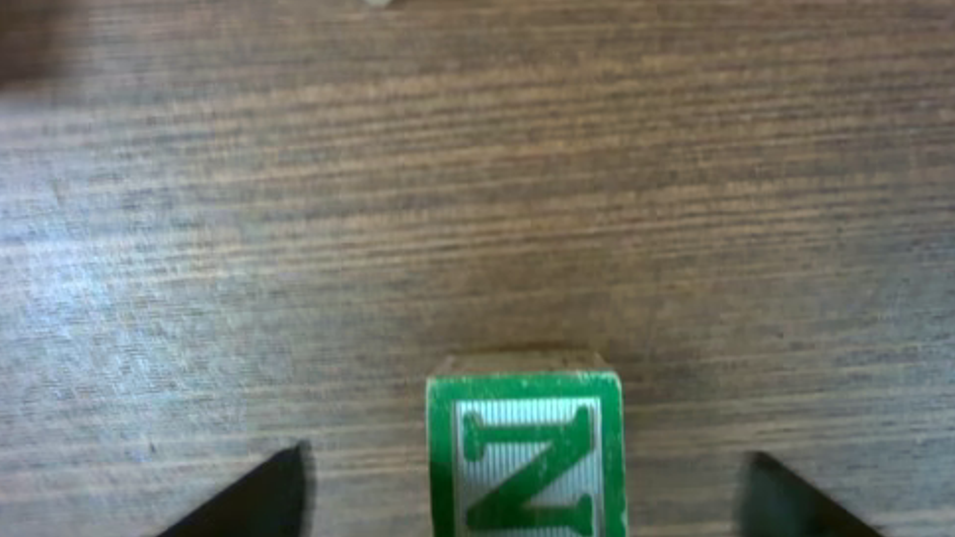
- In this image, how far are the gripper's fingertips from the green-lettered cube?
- The distance separating the green-lettered cube from the fingertips is 0.3 centimeters.
